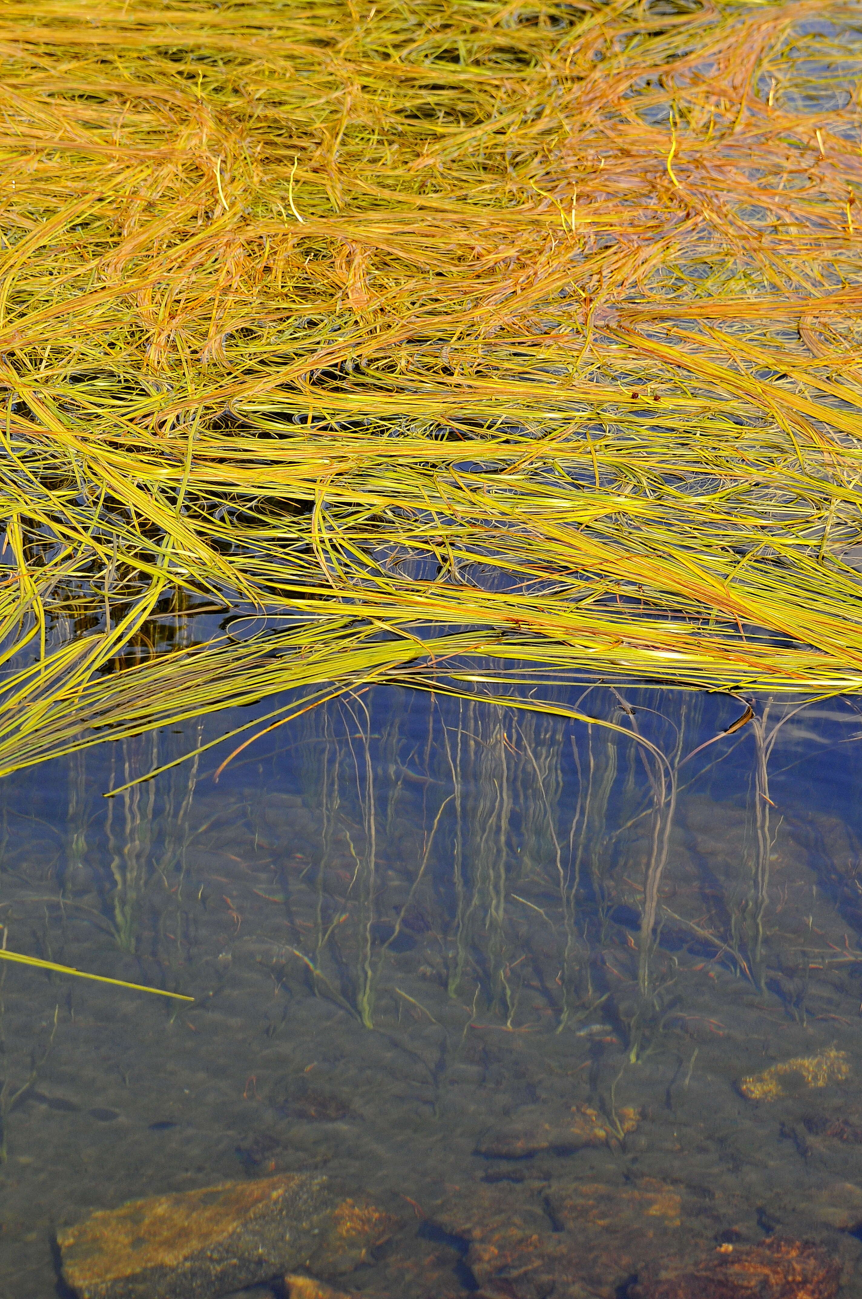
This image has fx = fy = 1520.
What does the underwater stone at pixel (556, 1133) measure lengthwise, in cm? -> 21
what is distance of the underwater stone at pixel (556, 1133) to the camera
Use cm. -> 194
